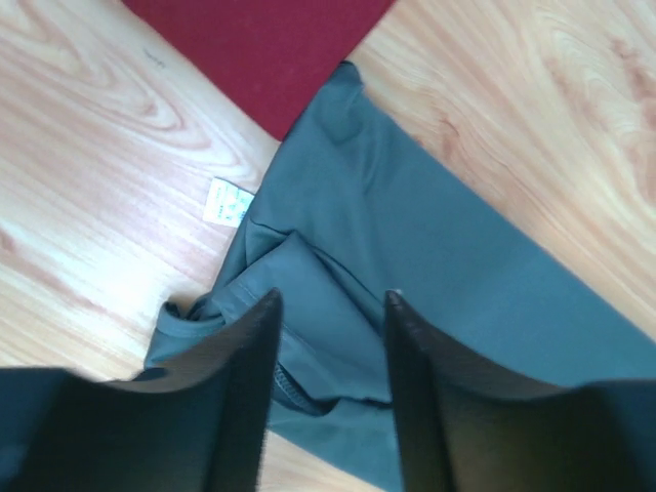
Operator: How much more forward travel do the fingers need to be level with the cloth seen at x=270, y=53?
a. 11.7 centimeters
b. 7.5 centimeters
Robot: a
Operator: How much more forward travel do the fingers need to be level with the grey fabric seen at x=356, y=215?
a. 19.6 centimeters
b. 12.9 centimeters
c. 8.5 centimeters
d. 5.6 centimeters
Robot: c
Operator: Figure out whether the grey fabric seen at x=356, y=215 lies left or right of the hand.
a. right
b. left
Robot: a
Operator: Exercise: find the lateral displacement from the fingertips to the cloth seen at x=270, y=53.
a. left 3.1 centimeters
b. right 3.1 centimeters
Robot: a
